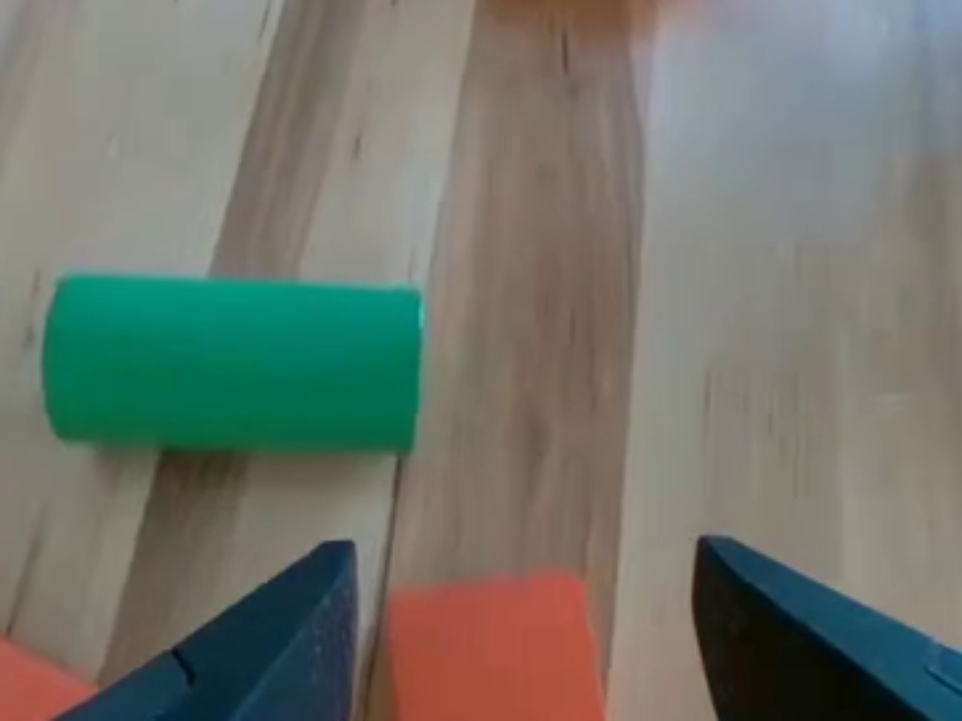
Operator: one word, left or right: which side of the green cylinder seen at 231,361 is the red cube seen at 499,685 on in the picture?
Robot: right
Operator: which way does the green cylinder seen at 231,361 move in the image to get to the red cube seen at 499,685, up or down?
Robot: down
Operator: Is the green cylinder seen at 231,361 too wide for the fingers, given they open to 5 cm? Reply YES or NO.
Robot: NO
